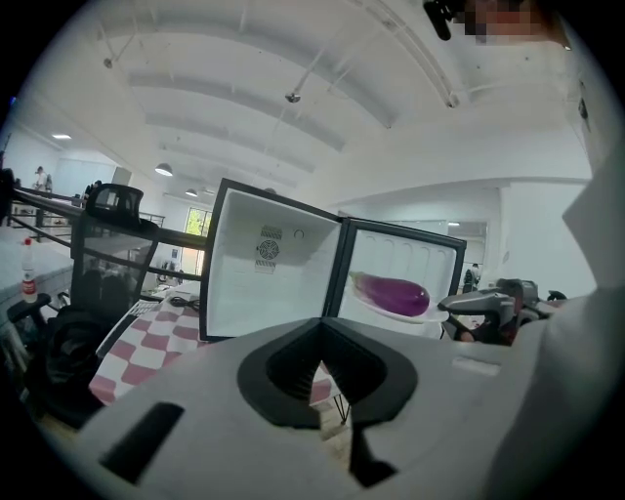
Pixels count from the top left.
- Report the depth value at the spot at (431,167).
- 1554 millimeters.
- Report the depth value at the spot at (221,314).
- 456 millimeters.
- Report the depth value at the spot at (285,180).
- 4916 millimeters.
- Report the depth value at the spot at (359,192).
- 2690 millimeters.
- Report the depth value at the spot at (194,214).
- 4343 millimeters.
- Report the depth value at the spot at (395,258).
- 448 millimeters.
